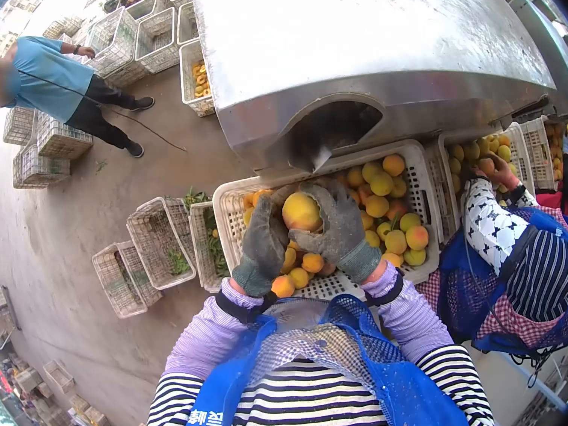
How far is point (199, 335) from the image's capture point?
11.85 inches

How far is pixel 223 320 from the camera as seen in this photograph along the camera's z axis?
310 mm

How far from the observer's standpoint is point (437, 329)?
279 millimetres

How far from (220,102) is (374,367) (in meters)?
0.34

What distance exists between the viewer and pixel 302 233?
0.33 m

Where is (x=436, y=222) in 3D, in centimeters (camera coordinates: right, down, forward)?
(39.3, 2.5, 49.7)

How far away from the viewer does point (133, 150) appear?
1.45m

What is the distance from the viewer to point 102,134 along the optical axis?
1187 mm

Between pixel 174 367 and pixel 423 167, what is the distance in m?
0.67

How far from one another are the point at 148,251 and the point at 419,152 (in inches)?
63.34

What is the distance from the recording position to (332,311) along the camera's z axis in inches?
15.42

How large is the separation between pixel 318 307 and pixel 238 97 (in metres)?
0.38

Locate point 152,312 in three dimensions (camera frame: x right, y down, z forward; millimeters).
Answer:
(-1076, 830, 1554)

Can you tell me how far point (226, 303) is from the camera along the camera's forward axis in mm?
325

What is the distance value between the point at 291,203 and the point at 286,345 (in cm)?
19.9

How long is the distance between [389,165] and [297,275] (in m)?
0.41

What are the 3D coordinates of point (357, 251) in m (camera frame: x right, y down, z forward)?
(0.101, 0.052, 0.302)

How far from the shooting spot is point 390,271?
0.30 metres
